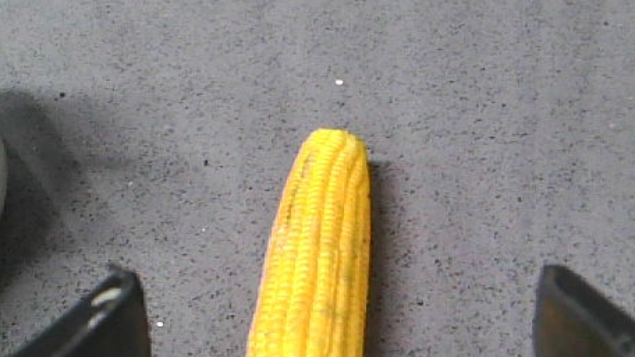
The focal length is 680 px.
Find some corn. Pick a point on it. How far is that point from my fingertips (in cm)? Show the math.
Where the fingertips would meet: at (342, 314), depth ≈ 11.7 cm
Corn: at (307, 335), depth ≈ 28.1 cm
Ahead = object depth - fingertip depth = 28.1 - 11.7 = 16.4 cm
Right of the fingertips ≈ -1.4 cm
Down from the fingertips ≈ 5.3 cm
Total distance = sqrt(ahead^2 + right^2 + down^2) = sqrt(16.4^2 + (-1.4)^2 + 5.3^2) = 17.3 cm
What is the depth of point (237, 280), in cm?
36.4
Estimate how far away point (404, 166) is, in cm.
40.9
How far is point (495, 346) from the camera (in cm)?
31.8
